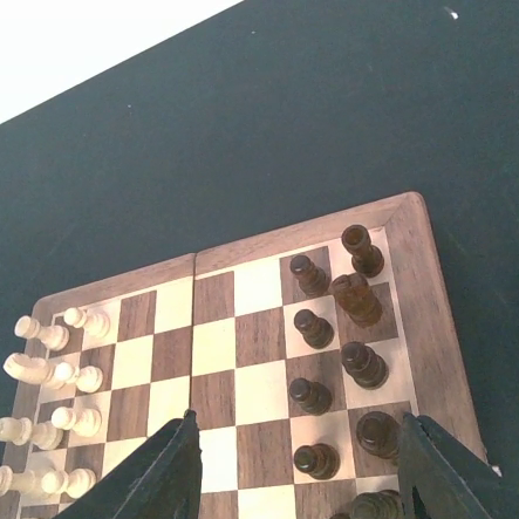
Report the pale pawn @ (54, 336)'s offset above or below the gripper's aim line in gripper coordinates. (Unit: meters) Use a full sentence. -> The up/down move of the end effector in its own frame that lines it up with the pale pawn @ (54, 336) is 0.094m down.
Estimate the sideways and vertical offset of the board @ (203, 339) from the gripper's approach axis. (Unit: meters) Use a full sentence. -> The in-plane displacement from the gripper axis to the board @ (203, 339) amounts to 0.054m left and 0.075m down.
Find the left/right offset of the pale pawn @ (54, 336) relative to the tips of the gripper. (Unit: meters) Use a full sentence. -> Centering the tool tip on the pale pawn @ (54, 336) calls for a sideways translation of 0.161m left.
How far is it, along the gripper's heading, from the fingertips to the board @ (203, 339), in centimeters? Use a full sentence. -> The forward distance from the fingertips along the gripper's pointing direction to the board @ (203, 339) is 15.3cm.
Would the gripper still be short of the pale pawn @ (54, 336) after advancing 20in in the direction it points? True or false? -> False
